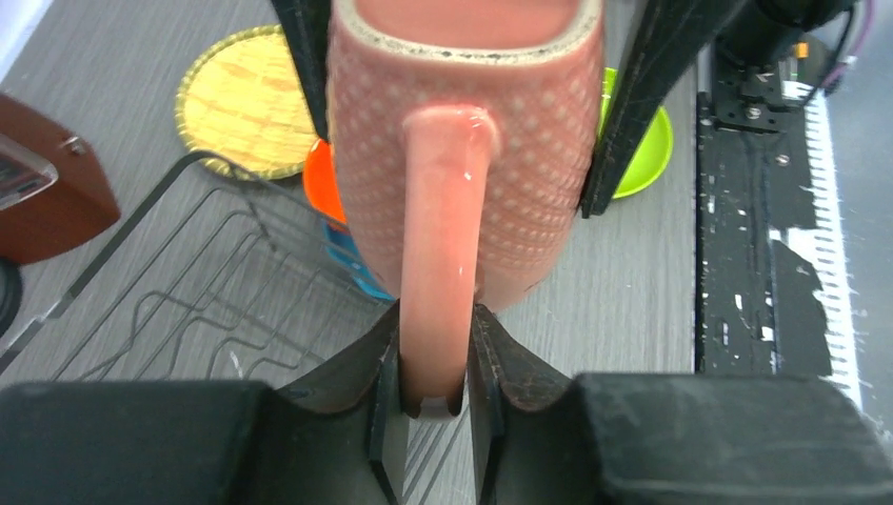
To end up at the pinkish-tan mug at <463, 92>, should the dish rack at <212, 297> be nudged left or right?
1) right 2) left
1)
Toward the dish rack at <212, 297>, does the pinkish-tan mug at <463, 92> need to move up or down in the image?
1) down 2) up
1)
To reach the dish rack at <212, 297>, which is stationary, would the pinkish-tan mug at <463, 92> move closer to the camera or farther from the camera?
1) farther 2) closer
1)
